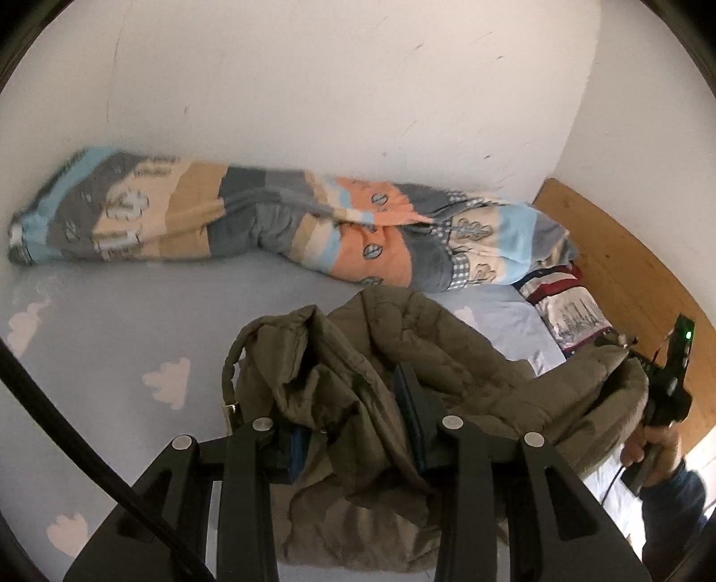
Along the camera's viewing axis, the spot at pixel (330, 95) is 28 in out.
Along the camera's viewing axis, the rolled quilt @ (277, 224) is 20 in out.
Along the camera's viewing axis, the wall @ (313, 89) is 27 in out.
Along the camera's viewing axis, the spot at pixel (217, 363) is 14 in out.
